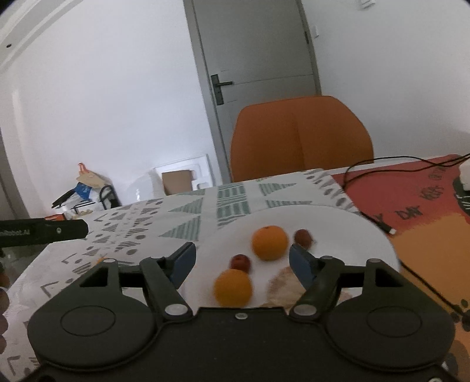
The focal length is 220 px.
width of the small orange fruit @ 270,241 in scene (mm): 42
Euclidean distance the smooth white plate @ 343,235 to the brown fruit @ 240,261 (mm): 119
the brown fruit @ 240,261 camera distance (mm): 227
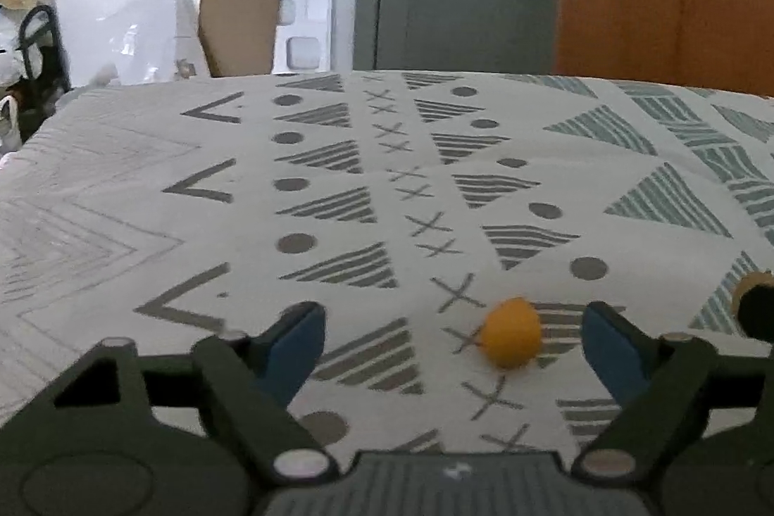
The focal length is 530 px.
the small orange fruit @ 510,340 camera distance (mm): 188
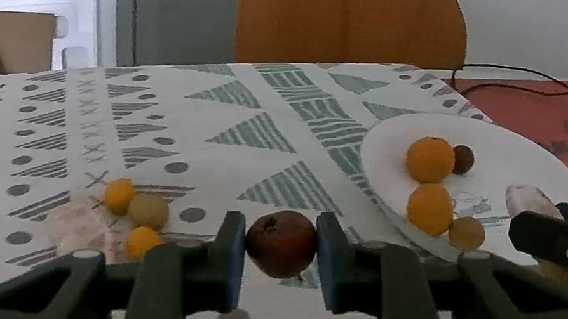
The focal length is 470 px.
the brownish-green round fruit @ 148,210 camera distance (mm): 301
